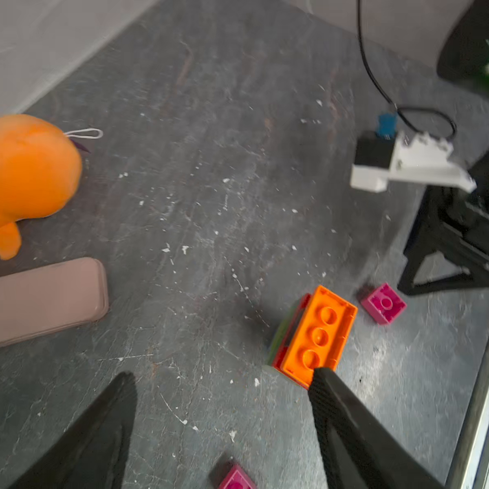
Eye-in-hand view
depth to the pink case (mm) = 295
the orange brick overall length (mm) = 65
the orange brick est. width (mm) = 34
